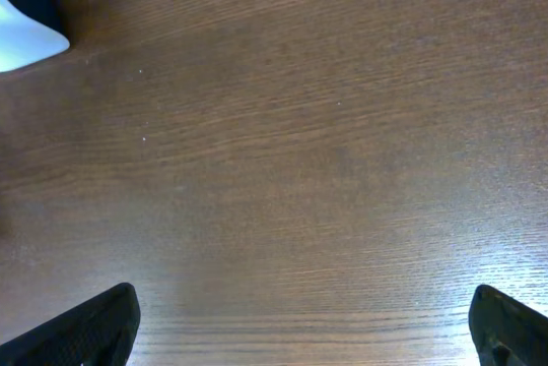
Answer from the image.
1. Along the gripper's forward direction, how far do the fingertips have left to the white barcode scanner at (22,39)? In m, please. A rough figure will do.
The white barcode scanner at (22,39): 0.19 metres.
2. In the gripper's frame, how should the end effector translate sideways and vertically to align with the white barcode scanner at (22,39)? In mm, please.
The in-plane displacement from the gripper axis to the white barcode scanner at (22,39) amounts to 206 millimetres left and 67 millimetres up.
